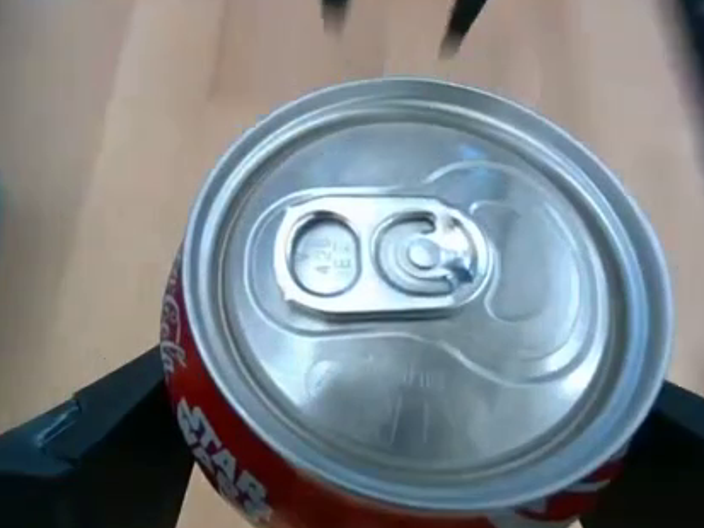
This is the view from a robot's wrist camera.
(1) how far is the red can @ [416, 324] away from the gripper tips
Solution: 0.045 m.
